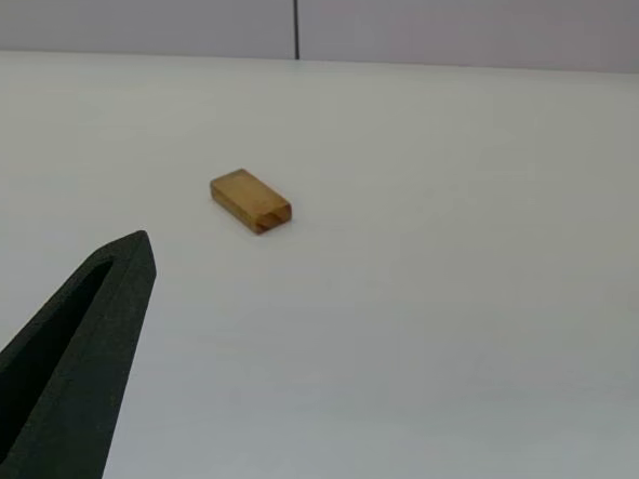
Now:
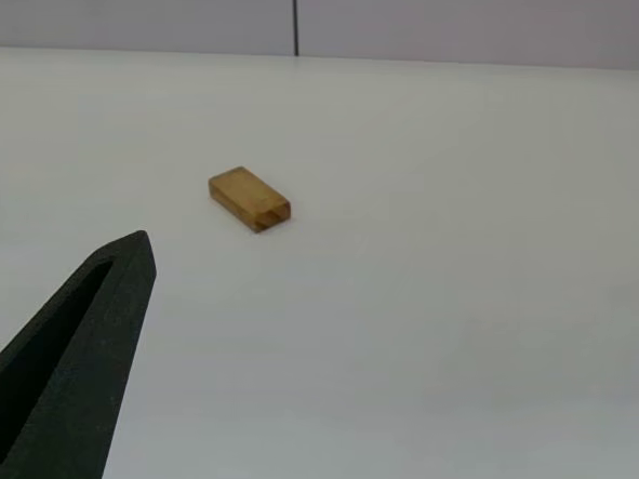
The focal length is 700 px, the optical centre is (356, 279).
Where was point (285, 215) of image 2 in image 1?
[287, 217]
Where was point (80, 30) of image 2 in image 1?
[81, 33]
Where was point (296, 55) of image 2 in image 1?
[297, 59]
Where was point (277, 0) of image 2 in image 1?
[277, 3]
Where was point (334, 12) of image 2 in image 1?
[334, 15]
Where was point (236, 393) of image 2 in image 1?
[237, 392]
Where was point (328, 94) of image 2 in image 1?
[328, 97]
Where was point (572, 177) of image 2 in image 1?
[571, 180]
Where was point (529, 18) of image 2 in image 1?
[528, 22]
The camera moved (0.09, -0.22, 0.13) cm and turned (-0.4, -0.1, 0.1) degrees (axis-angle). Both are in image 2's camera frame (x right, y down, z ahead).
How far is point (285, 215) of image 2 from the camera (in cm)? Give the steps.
Same point in image 1: (287, 217)
Lens distortion: small
Corrected for the turn = (287, 217) rotated by (0.4, 0.1, -0.1) degrees = (288, 212)
Disparity in x = 288 - 285 = 3 px, too small to triangulate
Depth ≈ 44.2 cm
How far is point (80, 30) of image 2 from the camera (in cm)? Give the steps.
Same point in image 1: (81, 33)
Lens distortion: small
Corrected for the turn = (81, 33) rotated by (0.4, 0.1, -0.1) degrees = (81, 28)
Disparity in y = 28 - 30 = -2 px, too small to triangulate
Depth ≈ 65.3 cm
